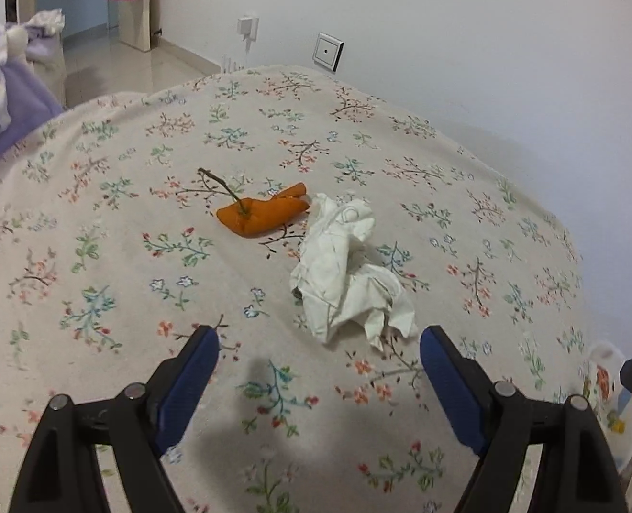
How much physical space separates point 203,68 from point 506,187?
134.7 centimetres

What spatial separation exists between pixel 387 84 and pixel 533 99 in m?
0.322

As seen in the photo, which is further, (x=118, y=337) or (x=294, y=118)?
(x=294, y=118)

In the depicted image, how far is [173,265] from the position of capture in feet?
0.575

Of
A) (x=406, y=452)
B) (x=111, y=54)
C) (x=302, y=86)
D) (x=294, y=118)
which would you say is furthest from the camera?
(x=111, y=54)

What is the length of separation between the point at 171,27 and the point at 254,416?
1927mm

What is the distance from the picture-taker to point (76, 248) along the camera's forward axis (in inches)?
6.40

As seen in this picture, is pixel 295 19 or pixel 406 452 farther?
pixel 295 19

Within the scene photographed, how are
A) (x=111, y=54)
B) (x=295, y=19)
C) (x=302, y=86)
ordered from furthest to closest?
(x=111, y=54) → (x=295, y=19) → (x=302, y=86)

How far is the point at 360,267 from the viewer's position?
17.6cm

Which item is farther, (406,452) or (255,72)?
(255,72)

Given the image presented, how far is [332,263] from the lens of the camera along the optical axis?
150mm

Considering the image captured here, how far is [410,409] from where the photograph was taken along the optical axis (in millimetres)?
149

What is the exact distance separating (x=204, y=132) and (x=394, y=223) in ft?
0.682

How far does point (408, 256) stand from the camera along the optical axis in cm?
22.1

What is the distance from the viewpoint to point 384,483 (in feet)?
0.390

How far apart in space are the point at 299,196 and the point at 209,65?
1225 mm

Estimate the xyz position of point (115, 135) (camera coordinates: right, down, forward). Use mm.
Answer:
(-211, -127, 237)

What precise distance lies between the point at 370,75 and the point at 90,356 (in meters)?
0.706

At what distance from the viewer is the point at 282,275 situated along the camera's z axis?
190 millimetres

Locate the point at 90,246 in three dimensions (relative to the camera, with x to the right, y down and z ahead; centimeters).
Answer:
(-16.3, -0.7, 16.7)

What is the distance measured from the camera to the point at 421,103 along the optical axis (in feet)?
1.734

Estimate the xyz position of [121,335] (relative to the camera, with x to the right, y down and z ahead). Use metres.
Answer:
(-0.113, 0.047, 0.140)
